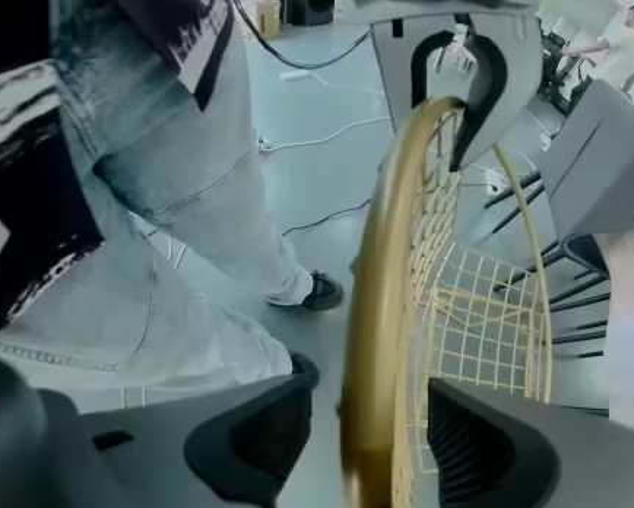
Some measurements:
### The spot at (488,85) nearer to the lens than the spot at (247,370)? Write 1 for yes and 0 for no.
1

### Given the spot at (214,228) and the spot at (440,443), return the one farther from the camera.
The spot at (214,228).

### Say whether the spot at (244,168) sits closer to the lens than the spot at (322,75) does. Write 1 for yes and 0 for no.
1

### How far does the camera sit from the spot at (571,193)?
35.4 centimetres.

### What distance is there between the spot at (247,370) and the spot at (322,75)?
221.0 centimetres.

